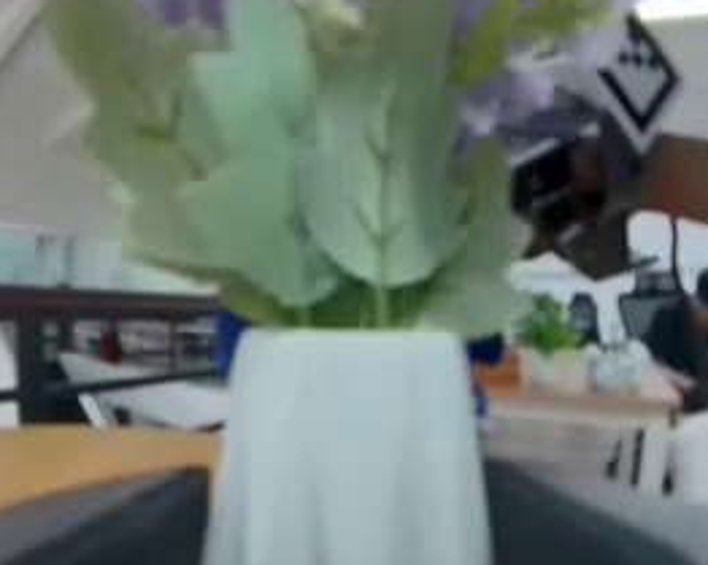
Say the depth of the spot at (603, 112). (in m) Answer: 0.180 meters
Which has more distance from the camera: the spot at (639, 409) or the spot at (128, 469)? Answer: the spot at (639, 409)
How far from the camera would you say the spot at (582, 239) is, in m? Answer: 0.229 meters
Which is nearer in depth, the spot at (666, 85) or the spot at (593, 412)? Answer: the spot at (666, 85)
